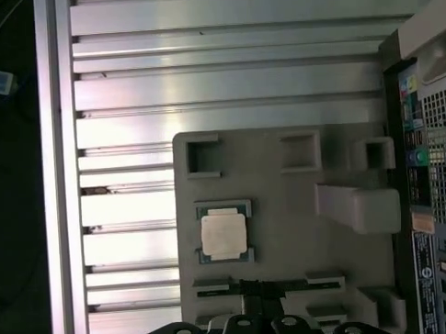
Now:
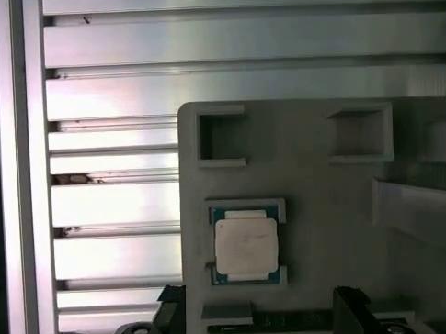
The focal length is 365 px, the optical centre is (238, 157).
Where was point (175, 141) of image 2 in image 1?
[170, 161]
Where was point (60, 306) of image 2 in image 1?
[88, 285]
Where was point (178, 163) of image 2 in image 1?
[174, 177]
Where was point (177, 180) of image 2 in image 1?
[172, 189]
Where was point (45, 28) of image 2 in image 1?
[75, 82]
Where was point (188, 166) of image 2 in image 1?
[180, 178]
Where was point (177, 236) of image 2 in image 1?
[174, 229]
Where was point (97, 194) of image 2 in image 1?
[115, 201]
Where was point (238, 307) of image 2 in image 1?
[220, 280]
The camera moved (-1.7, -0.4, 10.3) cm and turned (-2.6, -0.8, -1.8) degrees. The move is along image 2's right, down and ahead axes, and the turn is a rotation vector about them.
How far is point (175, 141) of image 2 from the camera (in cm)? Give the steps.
Match in image 1: (170, 161)
Lens distortion: small
With the camera's turn undone = (170, 161) rotated by (2.6, 0.8, 1.8) degrees = (175, 142)
Parallax in y = 142 - 141 = 1 px, too small to triangulate
Depth by eye ≈ 27.0 cm
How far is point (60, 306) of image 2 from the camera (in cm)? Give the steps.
Match in image 1: (88, 285)
Lens distortion: small
With the camera's turn undone = (88, 285) rotated by (2.6, 0.8, 1.8) degrees = (92, 261)
Parallax in y = 261 - 306 = -45 px
Pixels from centre = 261 - 157 = 104 px
Depth = (focal length × move down - pixels from centre × move ahead) / parallax = (365 × (-0.4) - 104 × 10.3) / (-45) = (-146 - 1071.2) / (-45) = -1217.2 / (-45) = 27.0 cm
